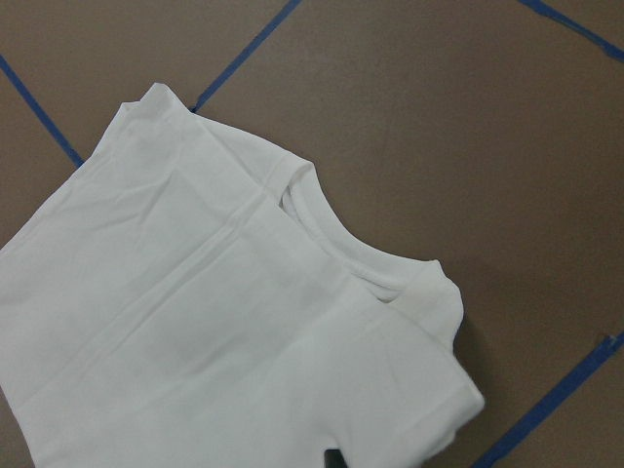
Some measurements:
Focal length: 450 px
Can you tell how far pixel column 322, row 274 is from the camera?
~37.0 centimetres

Which sits in front relative to the camera, pixel column 109, row 66 or pixel column 297, row 389?
pixel column 297, row 389

What's the z-distance of pixel column 491, row 40 from the camera?
~37.8 centimetres

From this vantage point, how far off is pixel column 580, row 187?
~33.3 centimetres

Say the depth of pixel column 213, row 273.
~40.1 centimetres

Calculate the distance from pixel column 580, row 187 to pixel column 322, row 274.
~20.5 centimetres

